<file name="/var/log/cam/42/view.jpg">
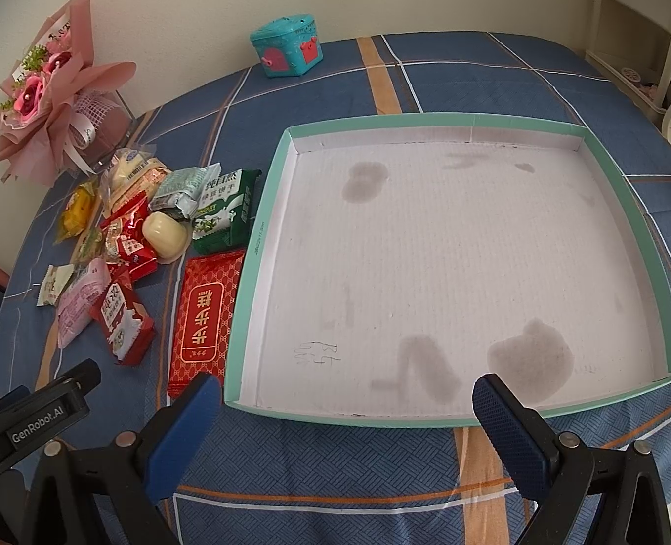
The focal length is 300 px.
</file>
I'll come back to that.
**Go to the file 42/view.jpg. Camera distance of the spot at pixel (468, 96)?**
0.275 m

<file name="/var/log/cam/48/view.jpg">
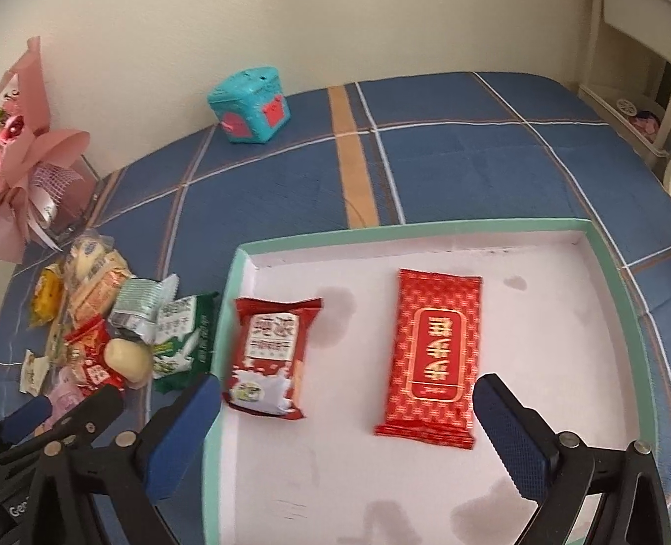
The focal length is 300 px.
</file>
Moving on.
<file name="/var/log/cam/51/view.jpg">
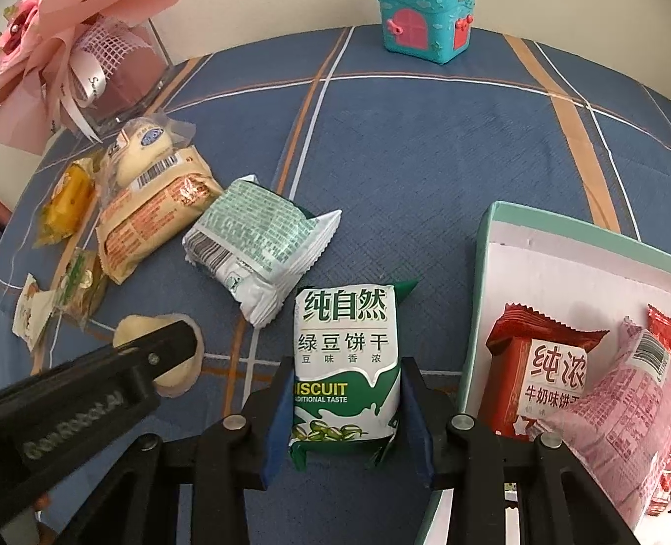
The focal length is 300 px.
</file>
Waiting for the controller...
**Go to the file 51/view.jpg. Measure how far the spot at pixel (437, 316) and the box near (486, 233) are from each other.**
0.045 m

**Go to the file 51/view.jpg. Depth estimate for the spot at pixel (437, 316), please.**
0.134 m

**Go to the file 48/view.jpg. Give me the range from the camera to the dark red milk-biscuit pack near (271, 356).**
0.182 m

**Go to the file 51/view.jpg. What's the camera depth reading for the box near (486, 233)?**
0.114 m

